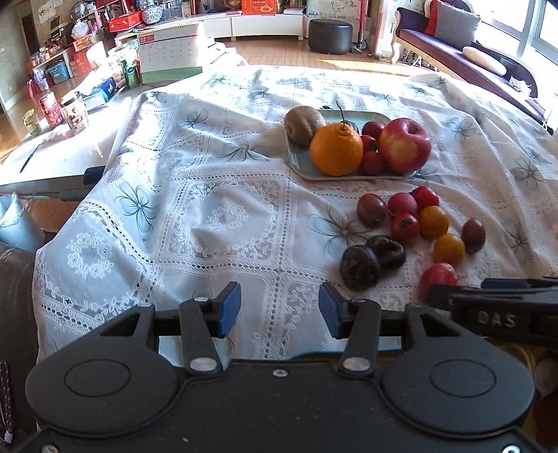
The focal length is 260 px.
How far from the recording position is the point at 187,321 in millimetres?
82

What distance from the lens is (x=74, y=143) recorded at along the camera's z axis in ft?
2.02

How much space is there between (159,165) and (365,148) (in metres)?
0.33

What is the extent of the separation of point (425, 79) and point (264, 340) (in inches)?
35.47

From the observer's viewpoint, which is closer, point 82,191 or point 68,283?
point 68,283

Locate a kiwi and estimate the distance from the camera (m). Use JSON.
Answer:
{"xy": [303, 125], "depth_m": 0.335}

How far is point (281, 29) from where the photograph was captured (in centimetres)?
209.1

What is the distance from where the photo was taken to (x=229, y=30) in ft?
6.90

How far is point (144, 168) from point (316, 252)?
295mm

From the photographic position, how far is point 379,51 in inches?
76.93

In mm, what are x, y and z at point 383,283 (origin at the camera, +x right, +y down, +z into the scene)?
(101, 56, 239)

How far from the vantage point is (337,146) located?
0.30 meters

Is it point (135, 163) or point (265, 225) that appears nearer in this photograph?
point (265, 225)

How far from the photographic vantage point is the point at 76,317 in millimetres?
146

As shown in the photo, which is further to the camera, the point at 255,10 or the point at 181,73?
the point at 255,10

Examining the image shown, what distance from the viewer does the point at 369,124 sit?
35.4 centimetres

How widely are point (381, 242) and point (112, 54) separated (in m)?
1.28

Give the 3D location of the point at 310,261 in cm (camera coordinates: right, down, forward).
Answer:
(2.8, 3.3, 24.6)
